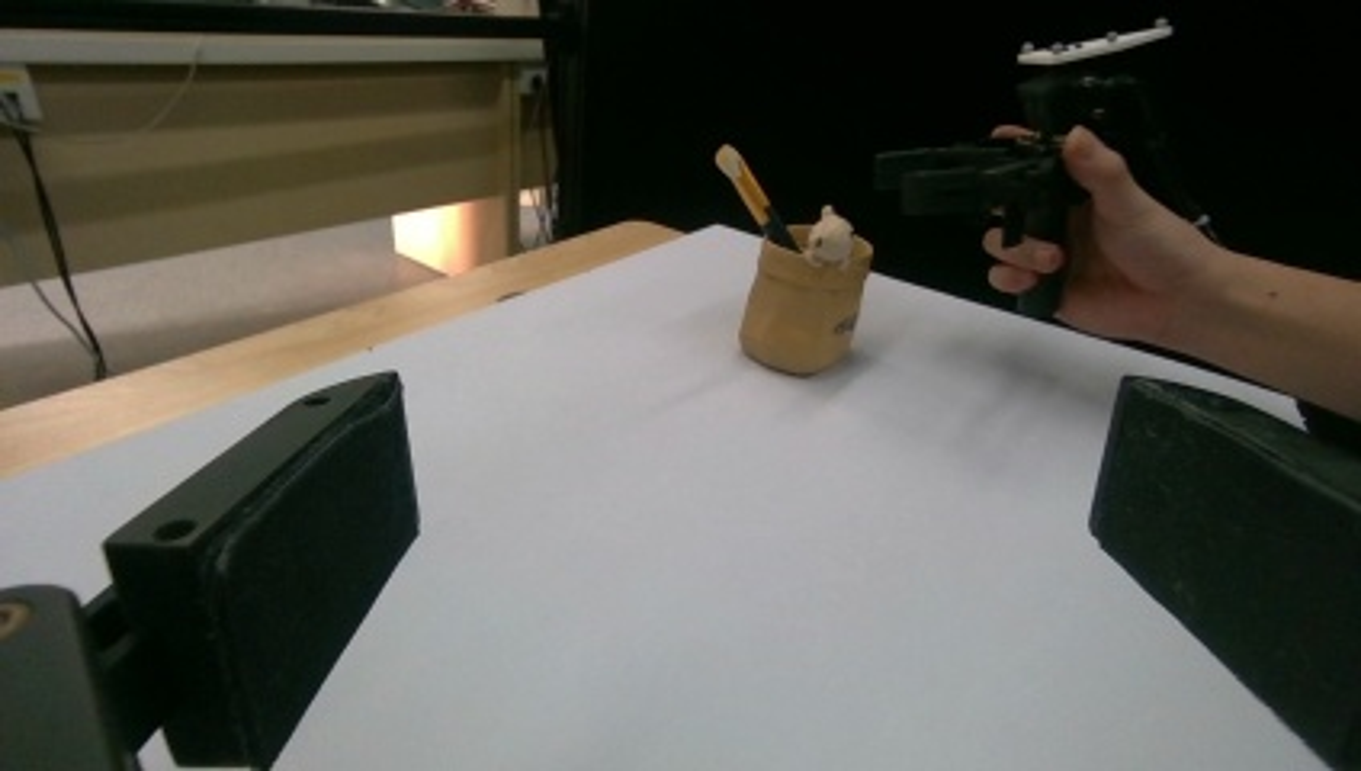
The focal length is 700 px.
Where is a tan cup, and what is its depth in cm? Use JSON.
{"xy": [800, 313], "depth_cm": 43.3}
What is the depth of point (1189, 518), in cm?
7.8
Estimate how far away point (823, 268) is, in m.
0.42
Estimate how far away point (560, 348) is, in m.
0.46
